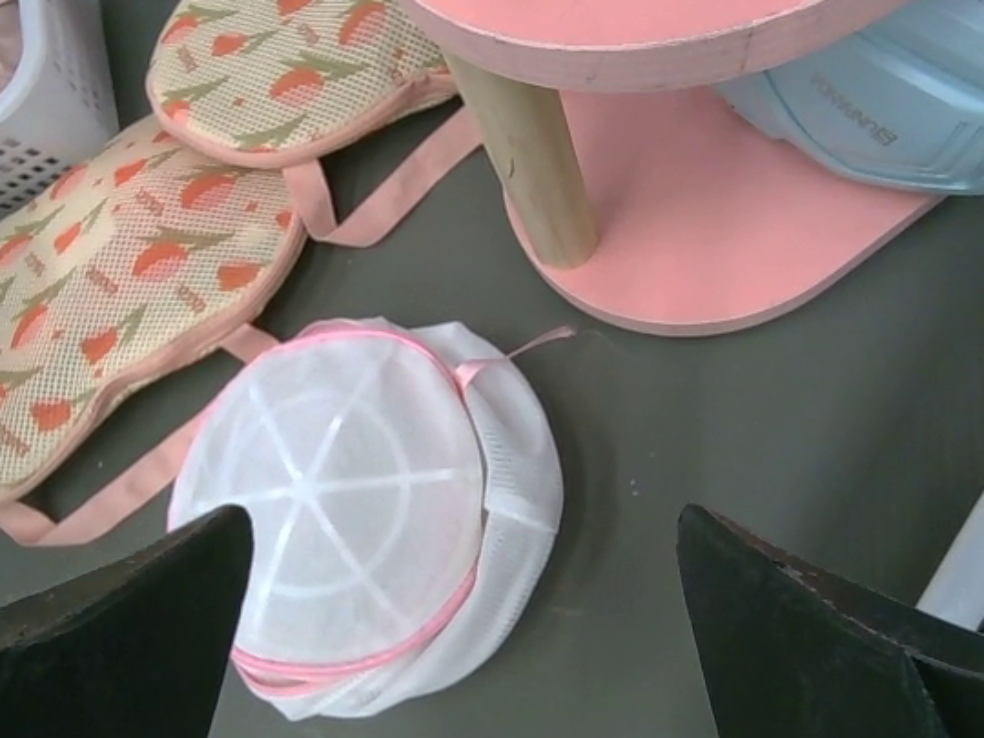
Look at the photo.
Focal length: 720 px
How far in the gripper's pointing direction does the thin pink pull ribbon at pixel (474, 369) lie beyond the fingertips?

approximately 144 mm

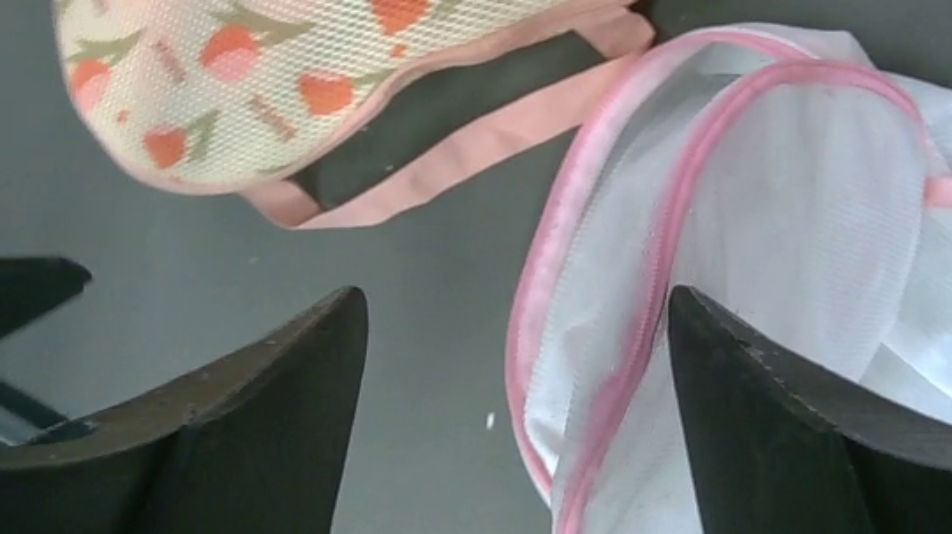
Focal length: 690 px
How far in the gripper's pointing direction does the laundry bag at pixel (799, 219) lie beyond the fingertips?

approximately 42 mm

